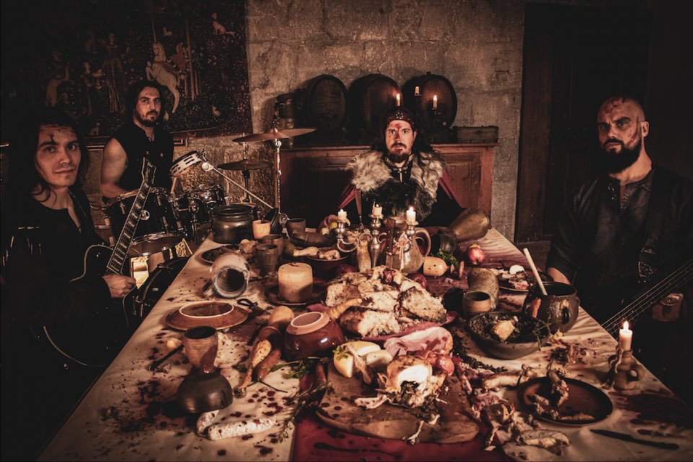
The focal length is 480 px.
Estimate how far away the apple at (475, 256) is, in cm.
278.3
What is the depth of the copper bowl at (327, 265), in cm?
259.4
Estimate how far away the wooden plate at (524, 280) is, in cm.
246.5
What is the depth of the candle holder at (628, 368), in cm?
160.3
